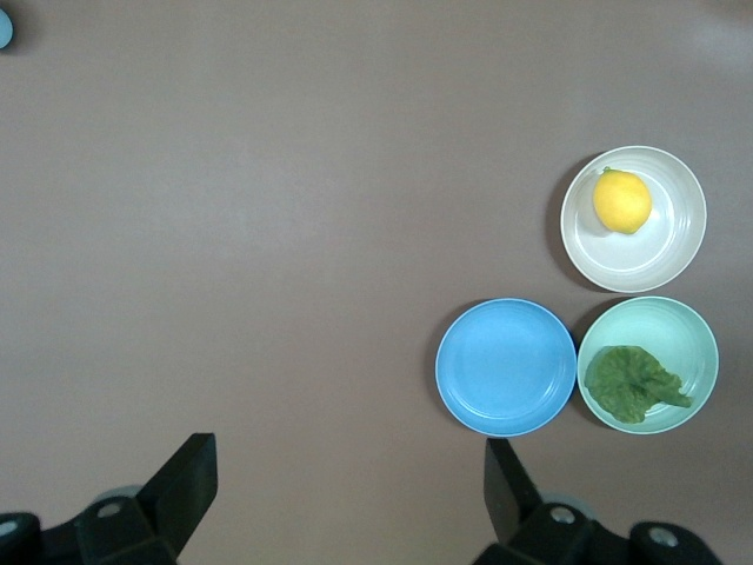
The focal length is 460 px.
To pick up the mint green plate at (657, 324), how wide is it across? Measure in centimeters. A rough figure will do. 20 cm
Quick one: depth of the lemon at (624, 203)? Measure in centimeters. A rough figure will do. 57 cm
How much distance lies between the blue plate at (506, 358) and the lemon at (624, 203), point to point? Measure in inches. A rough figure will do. 10 in
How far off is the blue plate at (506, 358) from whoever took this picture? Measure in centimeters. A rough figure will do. 66 cm
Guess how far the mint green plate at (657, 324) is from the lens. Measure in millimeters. 646 mm
